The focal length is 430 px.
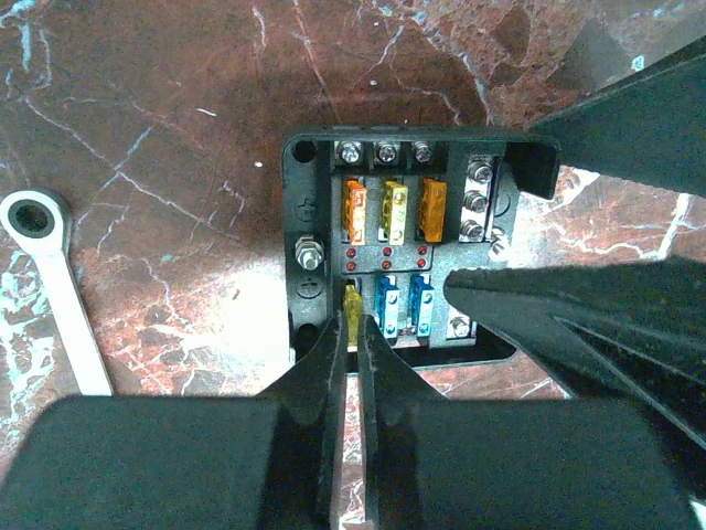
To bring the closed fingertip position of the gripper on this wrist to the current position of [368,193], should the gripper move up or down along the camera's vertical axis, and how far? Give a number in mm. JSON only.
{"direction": "up", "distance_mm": 41}

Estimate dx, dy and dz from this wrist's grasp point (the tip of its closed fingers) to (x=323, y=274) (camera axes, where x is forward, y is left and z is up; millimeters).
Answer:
(1, 5, 15)

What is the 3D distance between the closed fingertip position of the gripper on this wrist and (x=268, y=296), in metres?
0.037

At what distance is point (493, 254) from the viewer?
15.6 cm

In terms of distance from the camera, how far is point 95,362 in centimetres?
16.6

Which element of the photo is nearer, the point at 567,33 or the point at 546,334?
the point at 546,334

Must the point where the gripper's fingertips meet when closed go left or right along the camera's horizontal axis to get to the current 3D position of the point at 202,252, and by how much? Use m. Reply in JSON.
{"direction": "left", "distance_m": 0.051}

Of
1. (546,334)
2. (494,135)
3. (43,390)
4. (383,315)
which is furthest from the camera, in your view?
(43,390)

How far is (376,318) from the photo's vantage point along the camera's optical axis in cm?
15.4

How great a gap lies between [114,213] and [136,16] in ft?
0.209

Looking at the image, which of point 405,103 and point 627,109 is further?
point 405,103

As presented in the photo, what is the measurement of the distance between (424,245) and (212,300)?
0.281 ft

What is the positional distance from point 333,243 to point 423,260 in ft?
0.107

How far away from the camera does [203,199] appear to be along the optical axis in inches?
6.05

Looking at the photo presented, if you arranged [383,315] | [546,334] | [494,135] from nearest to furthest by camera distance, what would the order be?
[546,334] < [494,135] < [383,315]

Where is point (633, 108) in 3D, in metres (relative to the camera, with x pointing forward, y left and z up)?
(0.126, -0.082, 0.046)

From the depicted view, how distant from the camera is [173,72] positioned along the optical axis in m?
0.136

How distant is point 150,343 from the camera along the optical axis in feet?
0.568

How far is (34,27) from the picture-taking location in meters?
0.125

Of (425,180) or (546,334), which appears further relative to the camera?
(425,180)

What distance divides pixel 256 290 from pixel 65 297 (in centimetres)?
6.7

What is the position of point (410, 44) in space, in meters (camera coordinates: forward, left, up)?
(0.145, -0.019, 0.075)

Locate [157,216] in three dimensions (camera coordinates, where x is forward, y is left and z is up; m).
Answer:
(0.153, 0.070, 0.018)

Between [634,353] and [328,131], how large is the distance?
9.4cm

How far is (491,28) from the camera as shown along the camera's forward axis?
0.147m

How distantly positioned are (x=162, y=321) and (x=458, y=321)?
0.377ft

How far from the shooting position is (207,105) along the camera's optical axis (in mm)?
142
